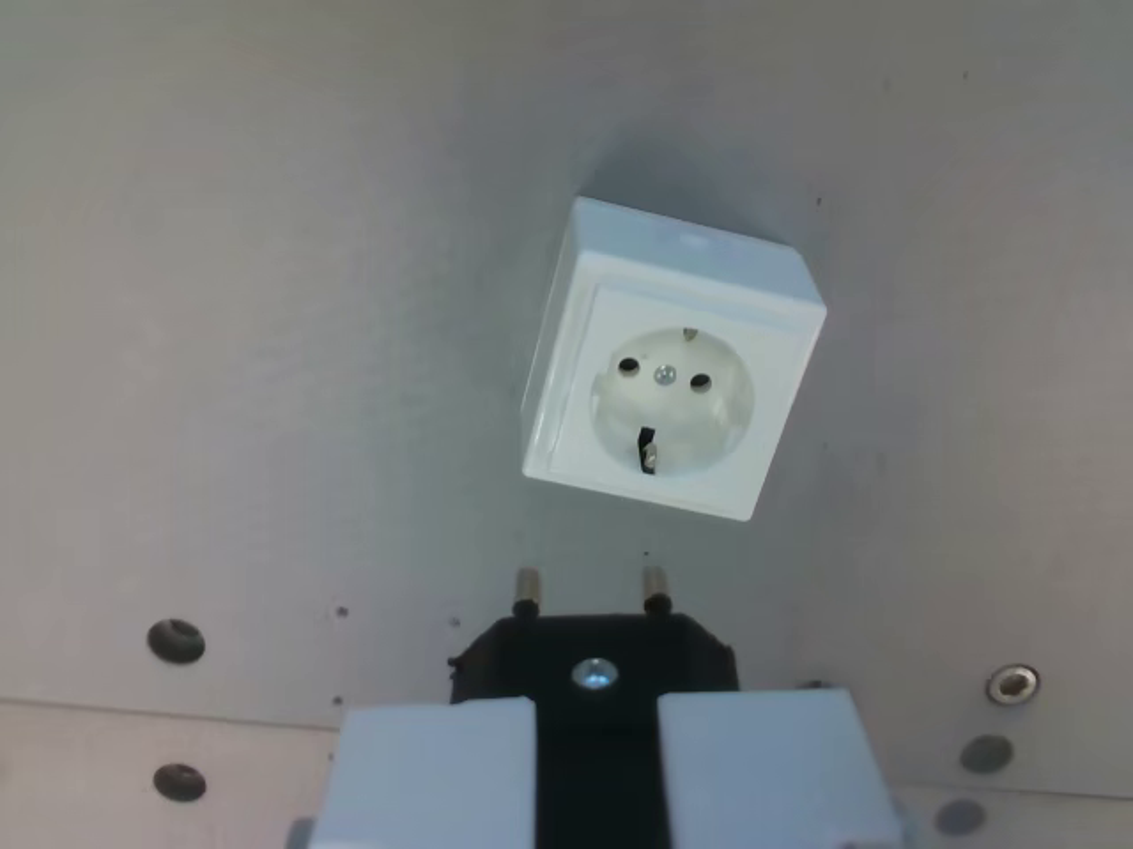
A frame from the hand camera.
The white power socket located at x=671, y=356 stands 52 mm high.
